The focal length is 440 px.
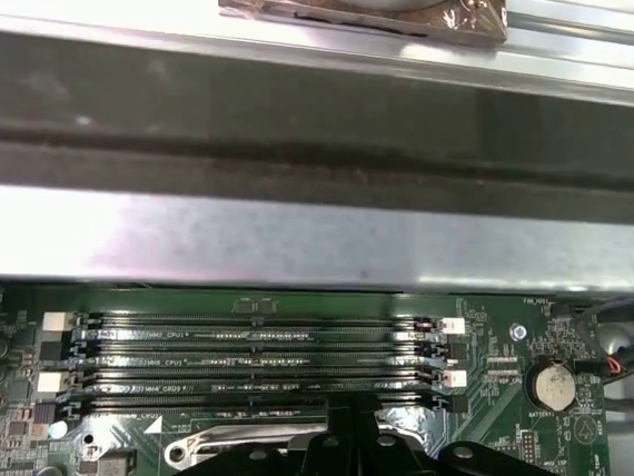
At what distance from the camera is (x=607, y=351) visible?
0.720ft

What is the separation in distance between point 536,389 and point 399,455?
0.122m

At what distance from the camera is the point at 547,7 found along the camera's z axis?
0.873ft

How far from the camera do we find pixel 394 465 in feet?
0.303

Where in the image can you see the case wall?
[304, 239]

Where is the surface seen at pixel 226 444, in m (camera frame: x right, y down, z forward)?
(-0.034, 0.077, 0.164)

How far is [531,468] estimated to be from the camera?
0.097 metres

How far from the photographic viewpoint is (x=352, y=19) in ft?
0.768

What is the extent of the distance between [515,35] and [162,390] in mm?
266

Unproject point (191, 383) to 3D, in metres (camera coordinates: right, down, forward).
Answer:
(-0.048, 0.056, 0.170)

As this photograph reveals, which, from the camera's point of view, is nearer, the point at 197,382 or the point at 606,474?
the point at 197,382

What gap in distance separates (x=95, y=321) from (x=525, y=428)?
0.185m

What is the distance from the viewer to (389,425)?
179mm

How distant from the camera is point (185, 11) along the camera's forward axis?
0.735ft

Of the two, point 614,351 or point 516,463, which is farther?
point 614,351

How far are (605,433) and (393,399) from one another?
0.106m

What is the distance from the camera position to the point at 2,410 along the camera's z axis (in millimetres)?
159

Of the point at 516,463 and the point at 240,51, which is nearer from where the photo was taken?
the point at 516,463
